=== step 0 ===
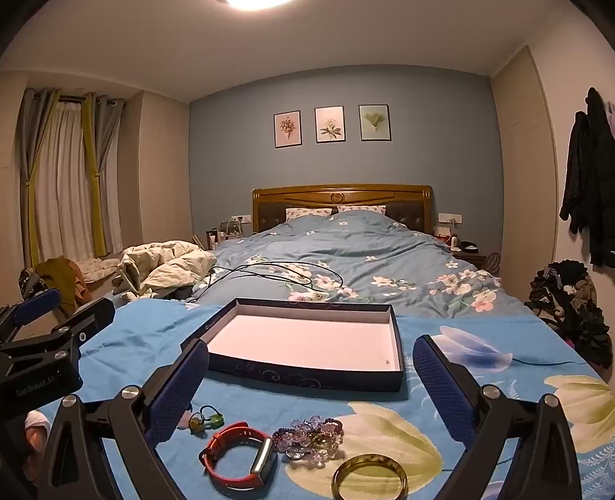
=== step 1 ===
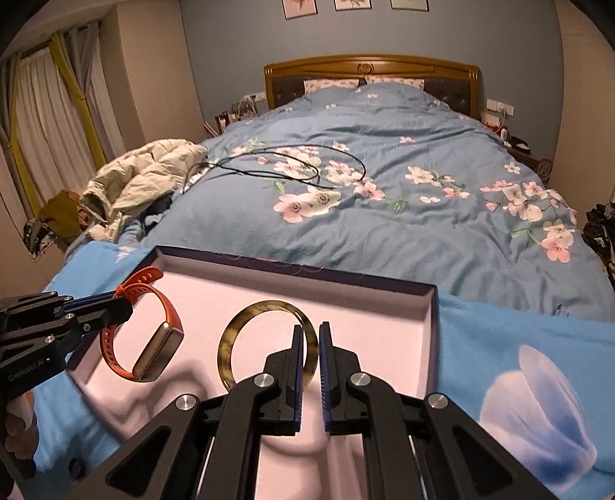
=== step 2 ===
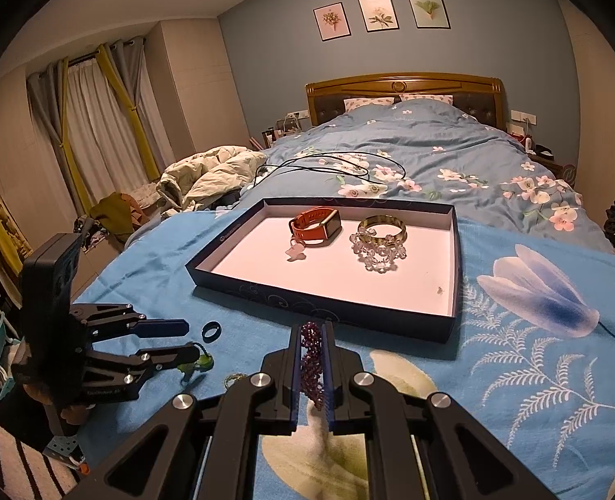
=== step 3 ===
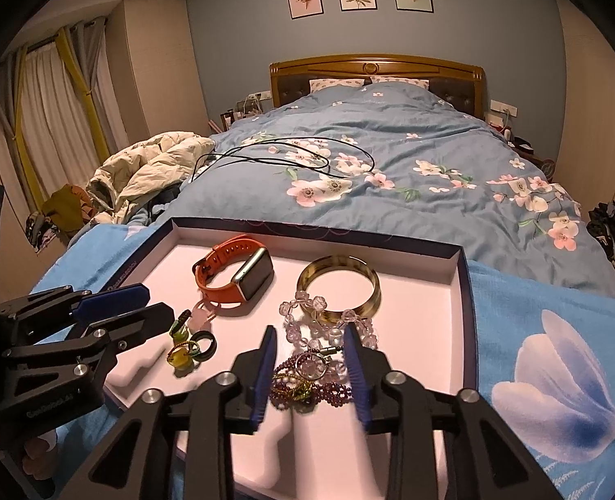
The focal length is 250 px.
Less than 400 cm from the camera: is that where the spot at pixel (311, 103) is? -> Yes.
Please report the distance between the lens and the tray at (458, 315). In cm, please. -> Somewhere near 14.2 cm.
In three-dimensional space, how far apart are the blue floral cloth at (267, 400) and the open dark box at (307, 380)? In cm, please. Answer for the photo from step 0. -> It comes to 5.4 cm.
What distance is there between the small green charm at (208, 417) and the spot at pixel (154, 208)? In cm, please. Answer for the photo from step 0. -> Somewhere around 271.9 cm.
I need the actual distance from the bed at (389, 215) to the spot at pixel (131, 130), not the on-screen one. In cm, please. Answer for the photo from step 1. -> Straight line: 259.3 cm.
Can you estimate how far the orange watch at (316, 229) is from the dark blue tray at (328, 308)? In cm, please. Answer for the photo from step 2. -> About 13.0 cm apart.
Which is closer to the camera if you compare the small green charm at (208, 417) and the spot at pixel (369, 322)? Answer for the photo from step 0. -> The small green charm at (208, 417) is closer.
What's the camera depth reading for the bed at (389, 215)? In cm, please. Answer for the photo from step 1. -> Somewhere near 49.1 cm.
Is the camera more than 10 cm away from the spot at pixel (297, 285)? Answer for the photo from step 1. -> Yes.
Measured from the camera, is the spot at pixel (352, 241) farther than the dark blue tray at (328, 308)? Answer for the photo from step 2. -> Yes.
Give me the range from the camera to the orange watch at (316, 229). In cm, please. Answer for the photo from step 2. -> Close to 31.0 cm.
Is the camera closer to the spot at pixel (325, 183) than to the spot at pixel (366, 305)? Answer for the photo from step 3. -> No.
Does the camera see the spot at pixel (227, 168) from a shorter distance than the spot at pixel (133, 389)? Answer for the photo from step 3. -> No.
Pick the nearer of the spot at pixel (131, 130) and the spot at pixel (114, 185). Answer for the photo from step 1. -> The spot at pixel (114, 185) is the nearer one.
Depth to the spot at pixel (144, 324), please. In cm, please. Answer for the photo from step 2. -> Depth: 19.2 cm.
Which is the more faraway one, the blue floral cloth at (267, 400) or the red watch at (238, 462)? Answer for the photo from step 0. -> The blue floral cloth lies farther out.
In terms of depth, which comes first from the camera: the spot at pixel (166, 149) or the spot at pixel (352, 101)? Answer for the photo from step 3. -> The nearer one is the spot at pixel (166, 149).
